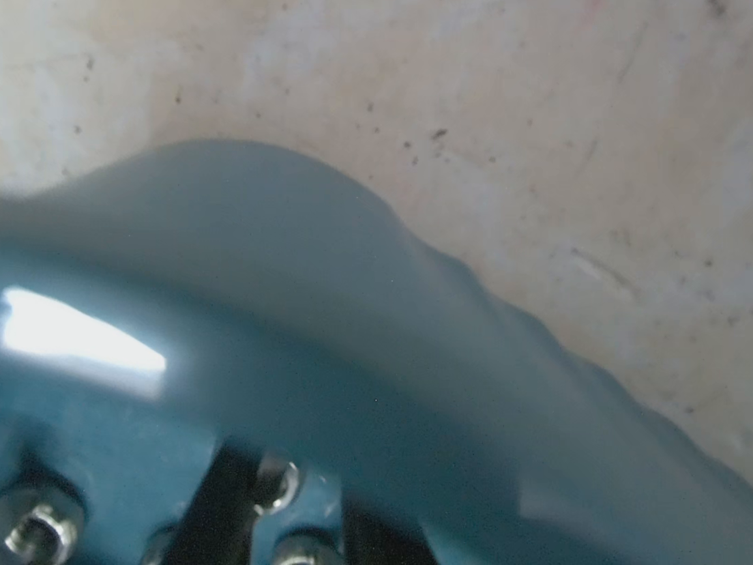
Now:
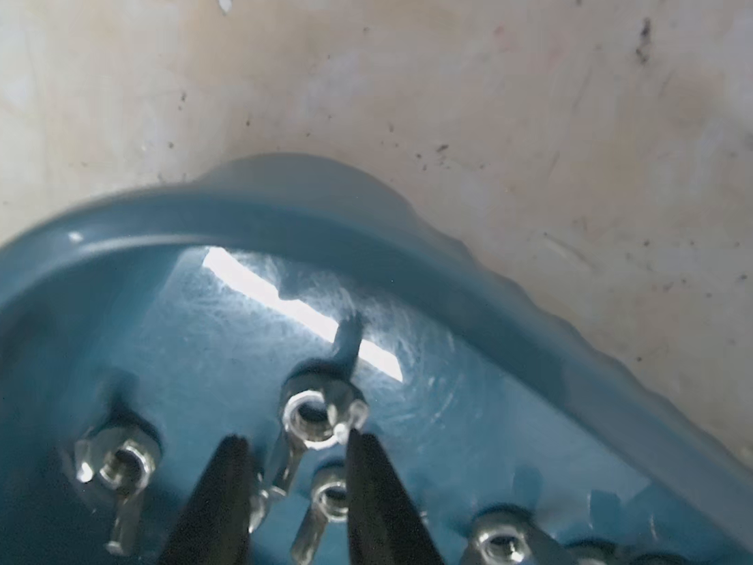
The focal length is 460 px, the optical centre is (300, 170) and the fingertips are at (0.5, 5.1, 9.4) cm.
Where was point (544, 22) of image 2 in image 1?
out of view
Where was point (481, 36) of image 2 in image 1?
out of view
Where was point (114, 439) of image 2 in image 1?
[22, 503]
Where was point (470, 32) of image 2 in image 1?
out of view
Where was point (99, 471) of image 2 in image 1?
[3, 543]
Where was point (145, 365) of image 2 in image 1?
[59, 410]
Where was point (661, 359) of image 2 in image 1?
[719, 411]
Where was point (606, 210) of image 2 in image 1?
[656, 218]
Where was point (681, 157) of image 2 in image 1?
out of view
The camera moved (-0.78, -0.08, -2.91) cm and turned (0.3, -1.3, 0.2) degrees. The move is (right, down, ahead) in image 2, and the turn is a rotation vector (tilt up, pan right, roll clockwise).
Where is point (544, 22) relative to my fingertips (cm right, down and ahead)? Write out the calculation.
Same point in image 1: out of view, so can't triangulate
Depth by eye ≈ 9.8 cm
Right of the camera ≈ 5.2 cm
Down from the camera ≈ -3.0 cm
Offset = (right, down, depth) − fingertips = (5.2, -3.0, 9.8) − (0.5, 5.1, 9.4) = (4.7, -8.1, 0.4) cm
Would closing now pinch that exact spot? no
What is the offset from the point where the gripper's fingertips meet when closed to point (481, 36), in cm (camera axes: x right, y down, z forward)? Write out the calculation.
Same point in image 1: out of view, so can't triangulate
Depth by eye ≈ 10.1 cm
Right of the camera = (x − centre x) × depth / focal length = (481 − 300) × 10.1 / 460 = 4.0 cm
Down from the camera = (y − centre y) × depth / focal length = (36 − 170) × 10.1 / 460 = -2.9 cm
Offset = (right, down, depth) − fingertips = (4.0, -2.9, 10.1) − (0.5, 5.1, 9.4) = (3.5, -8.0, 0.7) cm
Would closing now pinch that exact spot? no
